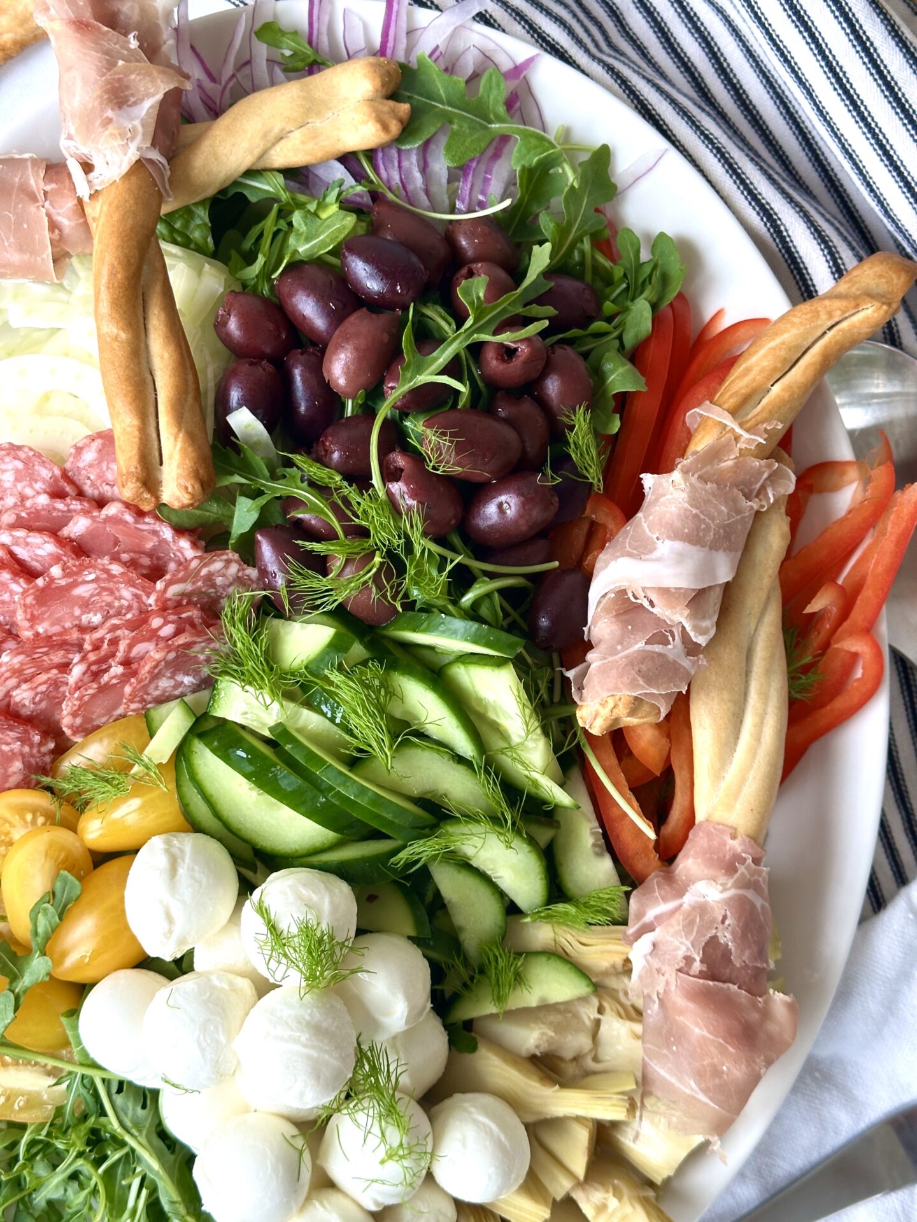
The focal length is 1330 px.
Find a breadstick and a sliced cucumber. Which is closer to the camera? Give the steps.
Breadstick: pixel (309, 142), depth ~ 36.5 cm
Sliced cucumber: pixel (279, 779), depth ~ 33.0 cm
Depths: 33.0 < 36.5
Answer: sliced cucumber
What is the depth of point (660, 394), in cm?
36.8
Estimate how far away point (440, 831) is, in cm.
33.6
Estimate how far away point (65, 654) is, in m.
0.36
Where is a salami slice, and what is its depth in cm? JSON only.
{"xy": [132, 539], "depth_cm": 36.3}
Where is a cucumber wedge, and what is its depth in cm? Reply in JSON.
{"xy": [528, 988], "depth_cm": 33.4}
